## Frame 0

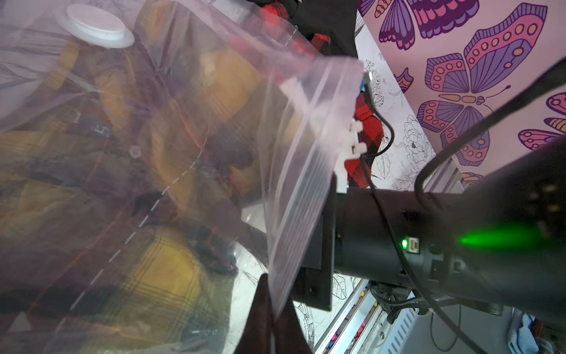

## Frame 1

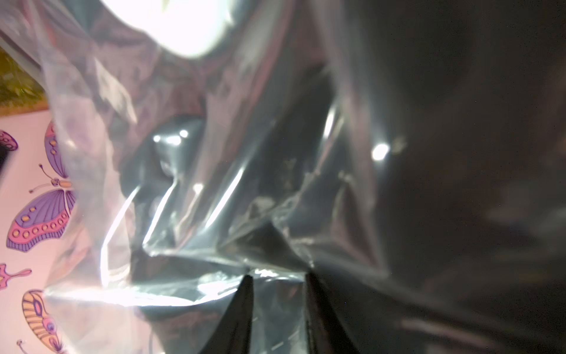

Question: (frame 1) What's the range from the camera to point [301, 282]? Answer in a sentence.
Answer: The depth is 4.0 inches.

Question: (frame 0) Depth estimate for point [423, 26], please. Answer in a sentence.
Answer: The depth is 17.0 inches.

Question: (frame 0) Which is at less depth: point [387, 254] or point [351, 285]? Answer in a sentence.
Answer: Pretty sure it's point [387, 254].

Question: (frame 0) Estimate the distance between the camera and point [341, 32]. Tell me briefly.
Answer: 14.6 inches.

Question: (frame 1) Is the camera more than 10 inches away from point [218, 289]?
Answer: No.

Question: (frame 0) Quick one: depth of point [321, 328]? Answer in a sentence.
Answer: I'd estimate 11.0 inches.

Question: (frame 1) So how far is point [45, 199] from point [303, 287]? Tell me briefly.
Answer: Around 32.6 inches, point to point.

